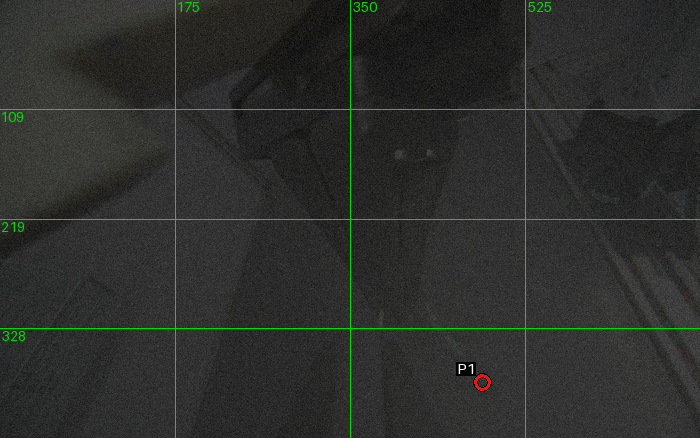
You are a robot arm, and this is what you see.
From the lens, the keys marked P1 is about 0.304 metres away.
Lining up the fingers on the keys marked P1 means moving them 0.160 metres right and 0.221 metres down.
